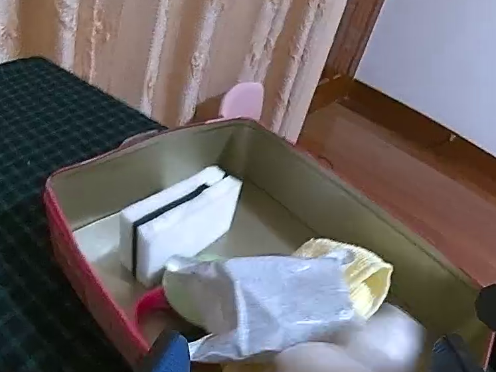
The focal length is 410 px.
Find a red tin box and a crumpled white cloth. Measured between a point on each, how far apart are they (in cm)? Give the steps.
Red tin box: pixel (79, 270), depth: about 18.3 cm
Crumpled white cloth: pixel (279, 299), depth: about 18.2 cm
Offset in the image plane: about 10.4 cm
Depth offset = 18.3 - 18.2 = 0.1 cm
Straight-line distance = sqrt(offset in the image plane^2 + depth offset^2) = sqrt(10.4^2 + 0.1^2) = 10.4 cm
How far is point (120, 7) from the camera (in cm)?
58.9
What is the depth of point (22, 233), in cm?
23.0
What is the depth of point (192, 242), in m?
0.26
